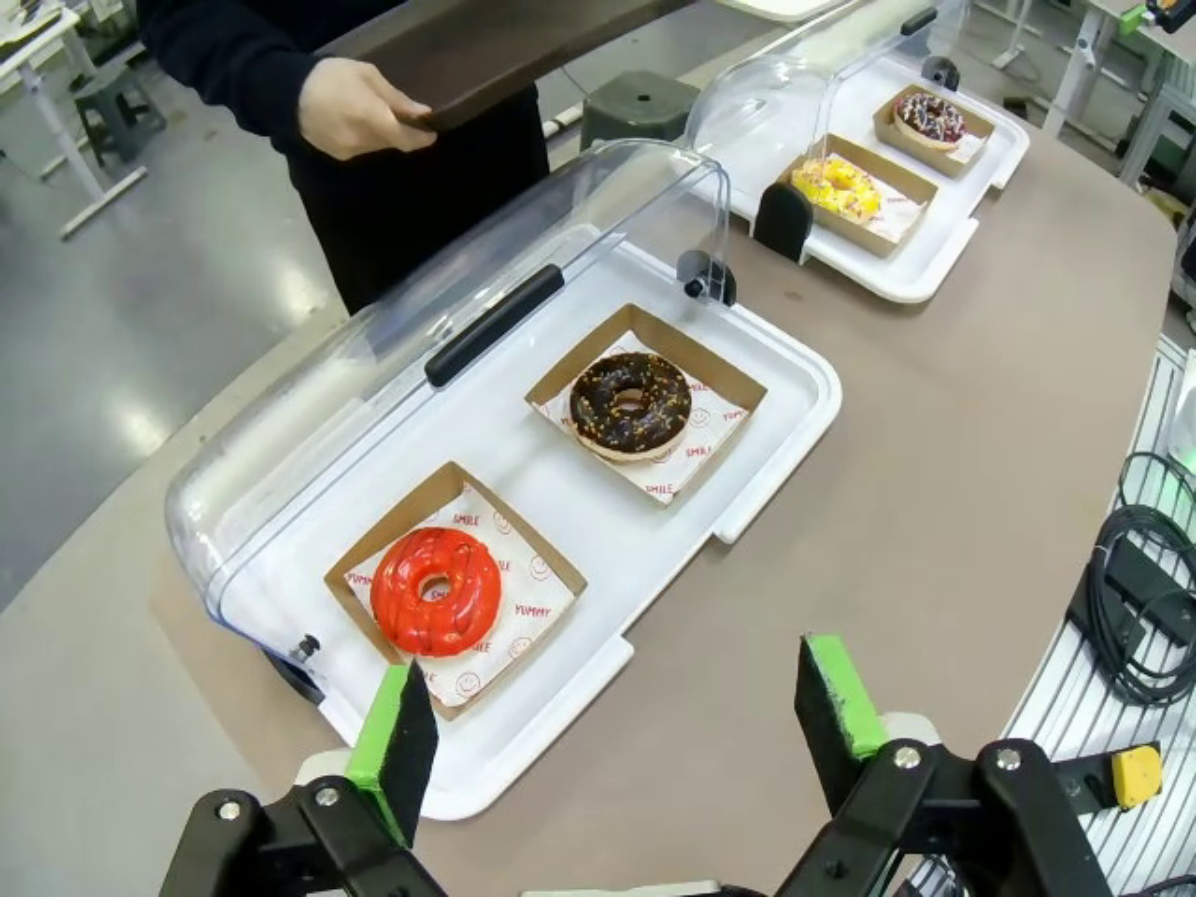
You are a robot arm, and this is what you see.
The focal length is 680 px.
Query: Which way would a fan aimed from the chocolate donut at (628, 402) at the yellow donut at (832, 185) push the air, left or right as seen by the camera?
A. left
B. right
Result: B. right
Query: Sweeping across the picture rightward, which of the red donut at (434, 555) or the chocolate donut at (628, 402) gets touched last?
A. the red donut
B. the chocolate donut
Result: B. the chocolate donut
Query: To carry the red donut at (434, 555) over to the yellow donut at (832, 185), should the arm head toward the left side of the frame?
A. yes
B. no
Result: B. no
